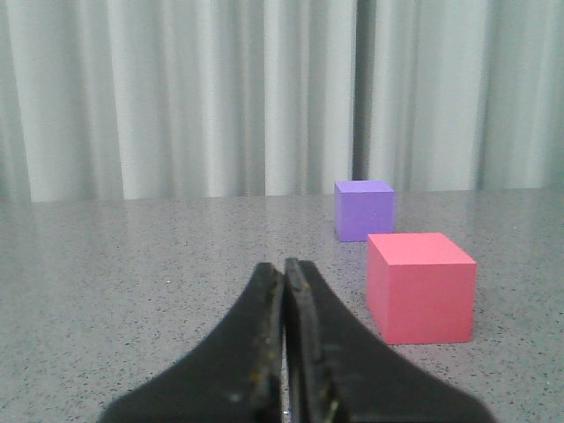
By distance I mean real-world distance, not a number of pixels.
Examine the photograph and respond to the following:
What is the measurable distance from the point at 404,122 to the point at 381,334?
484 millimetres

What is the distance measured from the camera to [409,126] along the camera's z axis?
2.419ft

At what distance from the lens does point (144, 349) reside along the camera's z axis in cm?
30.4

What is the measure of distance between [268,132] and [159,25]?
23.3 centimetres

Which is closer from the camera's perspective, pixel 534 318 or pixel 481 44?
pixel 534 318

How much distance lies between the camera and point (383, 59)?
68.4 centimetres

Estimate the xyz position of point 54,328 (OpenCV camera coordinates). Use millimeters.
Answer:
(-175, 104, 333)

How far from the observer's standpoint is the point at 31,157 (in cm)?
68.0

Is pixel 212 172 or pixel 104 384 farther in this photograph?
pixel 212 172

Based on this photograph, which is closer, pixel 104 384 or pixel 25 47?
pixel 104 384

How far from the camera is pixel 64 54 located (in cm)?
67.0

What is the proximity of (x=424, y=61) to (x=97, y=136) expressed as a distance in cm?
54.6

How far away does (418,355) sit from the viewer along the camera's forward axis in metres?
0.29

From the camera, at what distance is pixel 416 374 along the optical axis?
0.06m

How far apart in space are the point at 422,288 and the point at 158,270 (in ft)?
0.85

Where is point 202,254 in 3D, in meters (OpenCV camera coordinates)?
(-0.088, 0.068, 0.472)

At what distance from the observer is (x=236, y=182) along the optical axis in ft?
2.39

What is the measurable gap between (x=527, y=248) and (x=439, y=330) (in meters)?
0.24

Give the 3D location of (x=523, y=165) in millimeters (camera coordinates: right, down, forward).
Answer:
(416, -46, 752)

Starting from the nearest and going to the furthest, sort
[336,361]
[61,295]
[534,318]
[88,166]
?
1. [336,361]
2. [534,318]
3. [61,295]
4. [88,166]

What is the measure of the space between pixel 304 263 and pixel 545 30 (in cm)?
75.7

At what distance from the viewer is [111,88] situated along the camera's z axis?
68.3cm

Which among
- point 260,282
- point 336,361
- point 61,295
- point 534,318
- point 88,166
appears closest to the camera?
point 336,361
